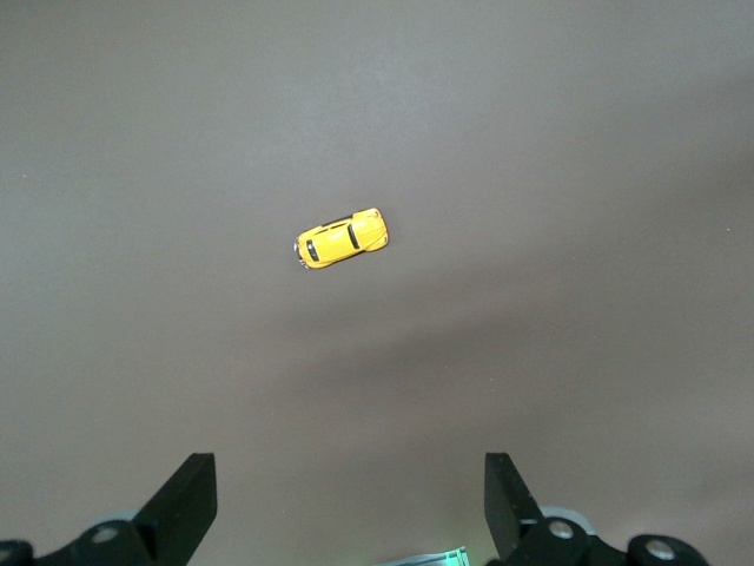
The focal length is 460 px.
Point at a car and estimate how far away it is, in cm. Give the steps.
Pixel: (342, 239)
Edges: (297, 254), (385, 224)
Apparent size = √((385 - 297)² + (254 - 224)²) = 93 px
Real size ≈ 10.9 cm
Depth = focal length × real size / apparent size = 460 × 10.9 / 93 = 53.9 cm
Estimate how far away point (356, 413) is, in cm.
60.2
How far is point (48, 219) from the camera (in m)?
0.54
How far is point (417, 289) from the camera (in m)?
0.56
